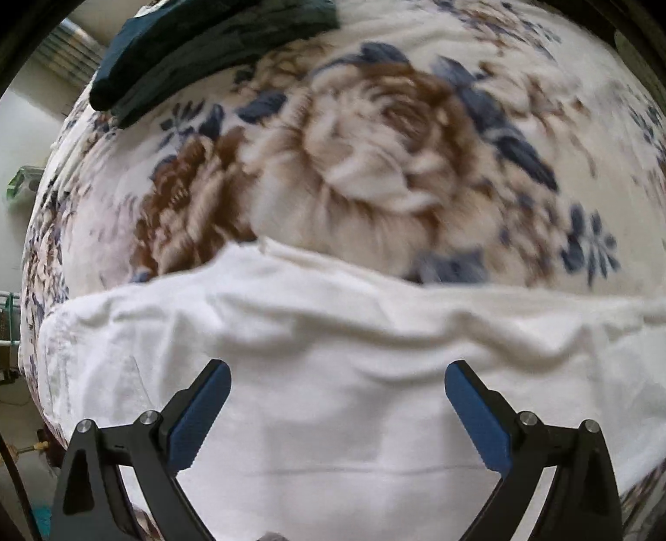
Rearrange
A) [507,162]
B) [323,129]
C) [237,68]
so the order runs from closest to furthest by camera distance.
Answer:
[507,162], [323,129], [237,68]

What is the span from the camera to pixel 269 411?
0.436ft

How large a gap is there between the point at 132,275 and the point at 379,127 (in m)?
0.242

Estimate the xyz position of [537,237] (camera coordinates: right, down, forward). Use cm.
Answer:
(12.6, -2.2, 12.6)

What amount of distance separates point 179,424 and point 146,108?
363 millimetres

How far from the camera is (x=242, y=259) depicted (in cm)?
15.4

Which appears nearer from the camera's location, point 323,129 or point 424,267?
point 424,267

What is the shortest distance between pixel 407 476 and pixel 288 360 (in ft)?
0.317

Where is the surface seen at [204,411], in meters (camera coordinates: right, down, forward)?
(-0.048, 0.052, 0.079)

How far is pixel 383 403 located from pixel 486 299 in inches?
3.00

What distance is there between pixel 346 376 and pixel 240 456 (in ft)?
0.302

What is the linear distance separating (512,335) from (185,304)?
201 mm

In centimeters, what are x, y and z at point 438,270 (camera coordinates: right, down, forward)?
(5.9, 0.0, 13.9)

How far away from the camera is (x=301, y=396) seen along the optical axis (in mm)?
131

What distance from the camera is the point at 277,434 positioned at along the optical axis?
130 mm

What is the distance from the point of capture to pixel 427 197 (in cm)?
14.5

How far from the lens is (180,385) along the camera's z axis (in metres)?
0.147

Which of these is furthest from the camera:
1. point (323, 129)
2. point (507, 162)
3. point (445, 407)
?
point (323, 129)

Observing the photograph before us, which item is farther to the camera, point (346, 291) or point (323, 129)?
point (323, 129)

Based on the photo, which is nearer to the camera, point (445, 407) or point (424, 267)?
point (445, 407)

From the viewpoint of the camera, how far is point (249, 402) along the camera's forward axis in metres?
0.136

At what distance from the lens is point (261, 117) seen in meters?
0.191

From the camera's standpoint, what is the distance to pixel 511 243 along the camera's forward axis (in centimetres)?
13.0
